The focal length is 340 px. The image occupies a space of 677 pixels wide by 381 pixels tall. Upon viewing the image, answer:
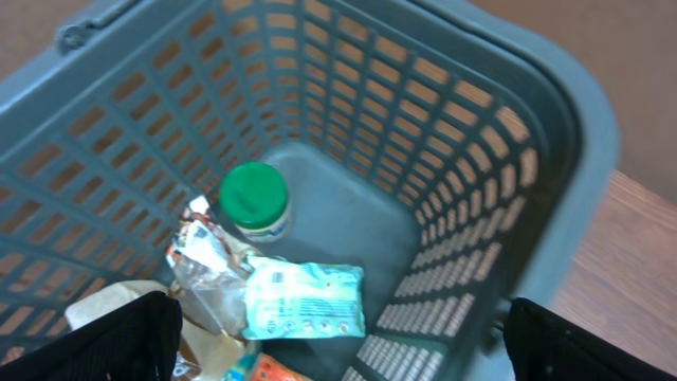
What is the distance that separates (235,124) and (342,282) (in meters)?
0.203

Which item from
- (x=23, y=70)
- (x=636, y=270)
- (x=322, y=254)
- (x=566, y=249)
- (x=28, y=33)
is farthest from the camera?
(x=28, y=33)

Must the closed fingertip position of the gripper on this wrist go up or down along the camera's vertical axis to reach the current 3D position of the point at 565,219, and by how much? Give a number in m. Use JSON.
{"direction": "up", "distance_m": 0.020}

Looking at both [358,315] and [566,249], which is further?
[358,315]

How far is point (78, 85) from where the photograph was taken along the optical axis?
0.698 ft

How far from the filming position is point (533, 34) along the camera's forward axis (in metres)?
0.207

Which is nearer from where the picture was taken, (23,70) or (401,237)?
(23,70)

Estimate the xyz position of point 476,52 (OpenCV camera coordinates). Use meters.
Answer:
(0.088, -0.090, 0.221)

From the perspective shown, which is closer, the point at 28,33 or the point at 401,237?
the point at 401,237

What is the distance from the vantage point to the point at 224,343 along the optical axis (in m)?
0.329

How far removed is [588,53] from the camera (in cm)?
44.8

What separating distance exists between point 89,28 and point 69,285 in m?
0.212

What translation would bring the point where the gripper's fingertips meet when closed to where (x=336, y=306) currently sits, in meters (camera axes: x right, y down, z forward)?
(-0.003, 0.085, 0.260)

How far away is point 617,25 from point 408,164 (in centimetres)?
31.5

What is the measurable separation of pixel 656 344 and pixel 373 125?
1.413 ft

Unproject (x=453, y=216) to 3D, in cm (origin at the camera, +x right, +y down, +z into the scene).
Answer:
(10.7, 2.3, 32.7)

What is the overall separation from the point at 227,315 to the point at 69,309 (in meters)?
0.134

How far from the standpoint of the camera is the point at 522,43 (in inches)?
8.09

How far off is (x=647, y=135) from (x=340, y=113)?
0.432 m

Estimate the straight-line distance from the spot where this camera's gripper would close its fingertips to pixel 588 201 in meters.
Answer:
0.149

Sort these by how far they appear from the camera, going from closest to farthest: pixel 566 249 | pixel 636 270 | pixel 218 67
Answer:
pixel 566 249 → pixel 218 67 → pixel 636 270

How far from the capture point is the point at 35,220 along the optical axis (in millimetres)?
236

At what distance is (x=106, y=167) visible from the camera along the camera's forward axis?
26.1cm

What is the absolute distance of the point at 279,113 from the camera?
15.77 inches

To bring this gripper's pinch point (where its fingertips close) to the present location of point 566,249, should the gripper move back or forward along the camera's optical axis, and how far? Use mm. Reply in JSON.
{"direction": "forward", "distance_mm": 66}

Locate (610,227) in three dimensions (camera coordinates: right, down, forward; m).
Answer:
(0.370, 0.048, 0.465)

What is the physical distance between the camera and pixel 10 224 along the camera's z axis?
223 millimetres
